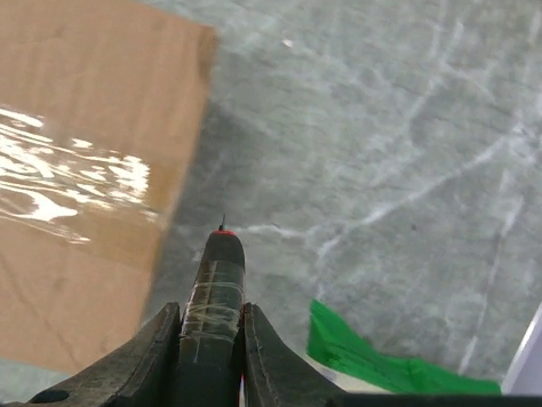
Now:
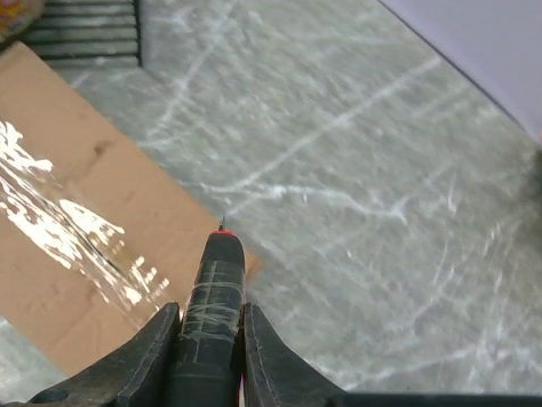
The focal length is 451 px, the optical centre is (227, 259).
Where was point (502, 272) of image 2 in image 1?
[541, 6]
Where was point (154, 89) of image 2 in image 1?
out of view
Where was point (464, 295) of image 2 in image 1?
[483, 62]
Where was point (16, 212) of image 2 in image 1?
out of view
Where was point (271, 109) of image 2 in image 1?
out of view
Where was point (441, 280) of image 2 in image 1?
[444, 47]
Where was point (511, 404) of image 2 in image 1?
on the gripper
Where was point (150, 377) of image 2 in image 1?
on the gripper
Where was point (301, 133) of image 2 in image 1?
out of view
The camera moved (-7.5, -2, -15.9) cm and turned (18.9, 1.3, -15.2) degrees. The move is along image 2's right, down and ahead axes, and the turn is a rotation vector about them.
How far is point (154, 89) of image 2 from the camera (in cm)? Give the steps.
Match in image 1: out of view, so can't triangulate
Estimated depth ~ 47.8 cm
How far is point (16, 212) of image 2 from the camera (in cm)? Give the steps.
Match in image 1: out of view, so can't triangulate
Estimated depth ~ 33.6 cm
